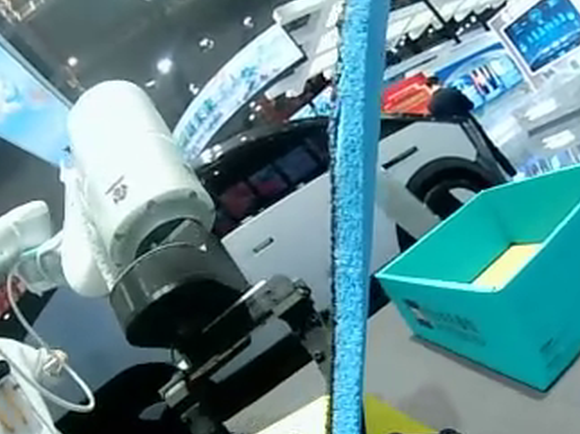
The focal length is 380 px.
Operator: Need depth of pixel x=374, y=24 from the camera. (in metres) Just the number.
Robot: 0.067
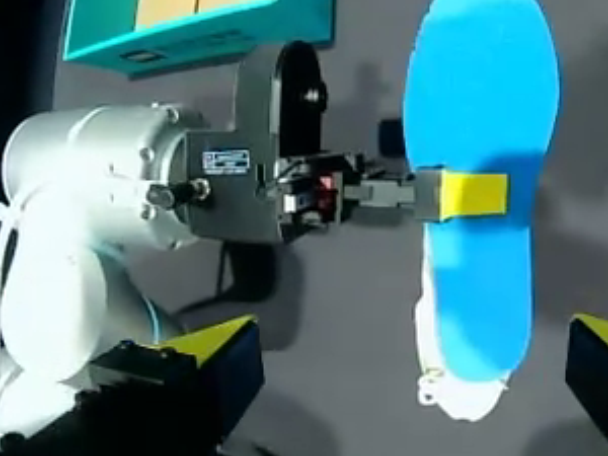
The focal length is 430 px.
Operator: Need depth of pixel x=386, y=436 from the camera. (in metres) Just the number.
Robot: 0.521
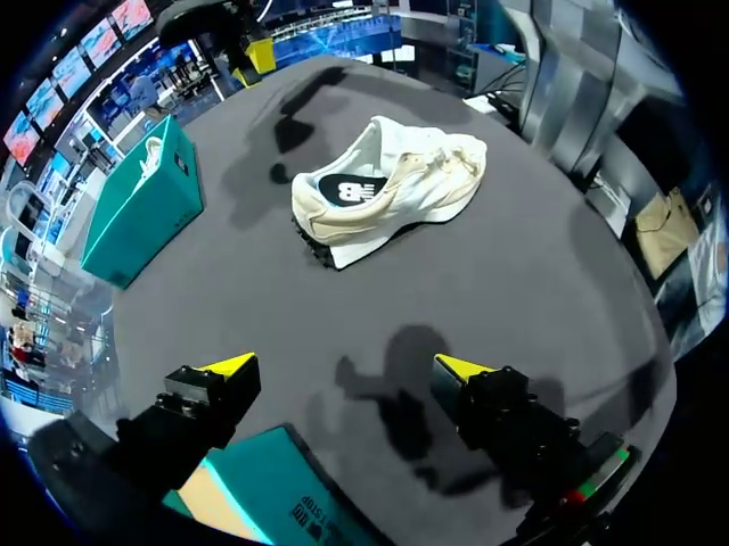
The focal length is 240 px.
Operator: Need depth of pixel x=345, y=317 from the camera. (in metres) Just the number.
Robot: 0.278
